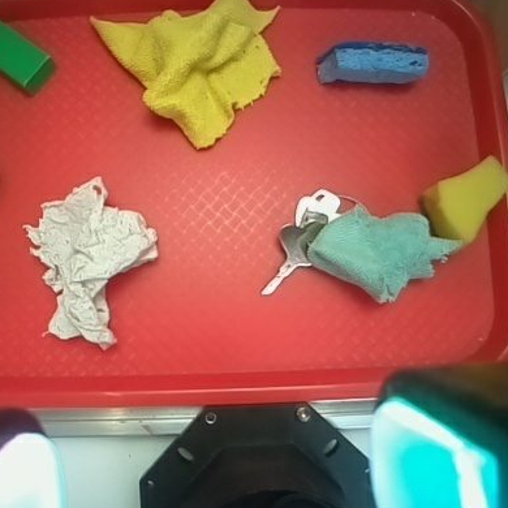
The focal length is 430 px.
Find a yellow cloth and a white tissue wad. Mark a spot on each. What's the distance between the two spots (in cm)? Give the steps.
Yellow cloth: pixel (197, 59), depth ~ 27.6 cm
White tissue wad: pixel (86, 257), depth ~ 26.9 cm
Difference across the image ~ 14.7 cm
Depth difference = 27.6 - 26.9 = 0.7 cm
Straight-line distance = sqrt(difference across the image**2 + depth difference**2) = sqrt(14.7**2 + 0.7**2) = 14.7 cm
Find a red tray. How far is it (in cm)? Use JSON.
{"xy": [218, 362], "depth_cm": 29.3}
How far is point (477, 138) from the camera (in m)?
0.31
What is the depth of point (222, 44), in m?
0.28
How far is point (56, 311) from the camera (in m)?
0.29
